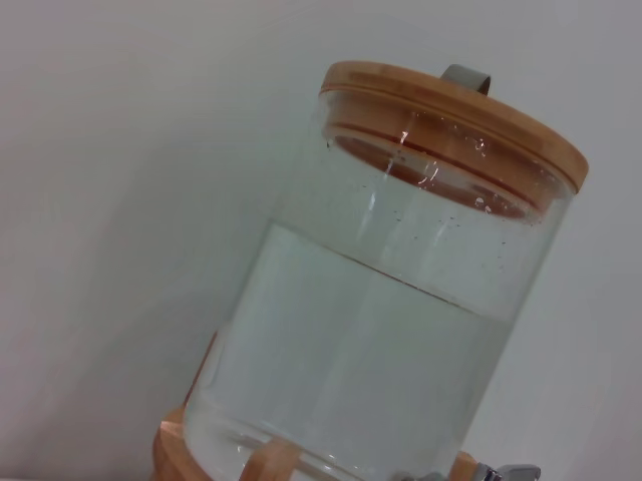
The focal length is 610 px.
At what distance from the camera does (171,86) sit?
37.5 cm

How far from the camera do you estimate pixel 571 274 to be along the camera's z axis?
665 millimetres

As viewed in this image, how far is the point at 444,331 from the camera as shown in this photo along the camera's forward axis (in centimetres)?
27.2

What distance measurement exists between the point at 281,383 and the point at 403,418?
0.058 meters

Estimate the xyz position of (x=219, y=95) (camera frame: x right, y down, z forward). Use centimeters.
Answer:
(-6.1, -9.4, 39.0)

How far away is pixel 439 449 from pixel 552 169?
0.139 m

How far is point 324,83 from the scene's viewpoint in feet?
0.995

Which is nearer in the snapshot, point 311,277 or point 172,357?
point 311,277

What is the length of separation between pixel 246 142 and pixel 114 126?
3.35 inches

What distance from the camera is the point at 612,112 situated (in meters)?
0.552

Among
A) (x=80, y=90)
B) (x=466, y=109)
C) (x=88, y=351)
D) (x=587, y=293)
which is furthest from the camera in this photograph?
(x=587, y=293)

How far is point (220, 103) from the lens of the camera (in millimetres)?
392

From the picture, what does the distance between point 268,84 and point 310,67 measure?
1.29 inches

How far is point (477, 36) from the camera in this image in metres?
0.461

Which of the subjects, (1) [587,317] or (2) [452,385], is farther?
(1) [587,317]

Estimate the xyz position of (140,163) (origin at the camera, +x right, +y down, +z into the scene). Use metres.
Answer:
(-0.107, -0.049, 0.378)

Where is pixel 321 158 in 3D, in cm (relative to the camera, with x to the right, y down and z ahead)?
(0.3, -4.0, 29.0)

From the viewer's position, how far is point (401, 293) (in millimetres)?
267

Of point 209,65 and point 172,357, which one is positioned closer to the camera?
point 209,65

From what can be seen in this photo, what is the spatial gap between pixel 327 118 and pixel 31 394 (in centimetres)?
25.8

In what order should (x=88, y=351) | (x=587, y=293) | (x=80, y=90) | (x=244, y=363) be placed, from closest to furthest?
(x=244, y=363) → (x=80, y=90) → (x=88, y=351) → (x=587, y=293)

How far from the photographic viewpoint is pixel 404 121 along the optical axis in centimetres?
26.4

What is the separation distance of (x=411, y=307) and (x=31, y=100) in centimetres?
23.7
